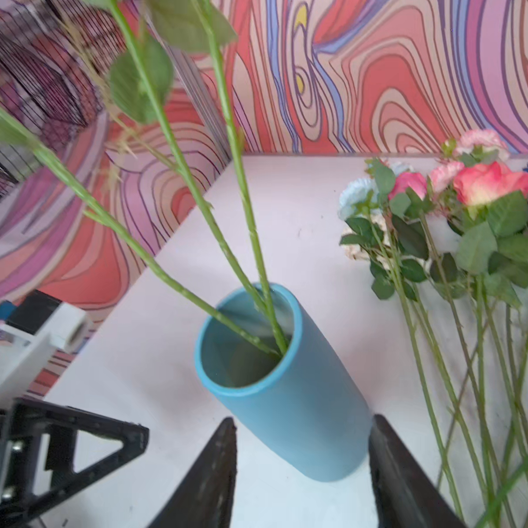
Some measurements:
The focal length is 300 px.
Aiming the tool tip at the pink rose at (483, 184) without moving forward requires 229 millimeters to the right and 5 millimeters up.
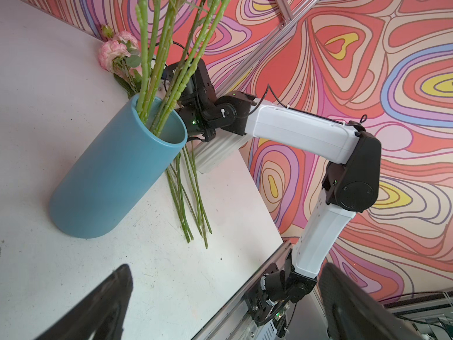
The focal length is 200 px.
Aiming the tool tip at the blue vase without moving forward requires 101 millimeters to the left and 2 millimeters up.
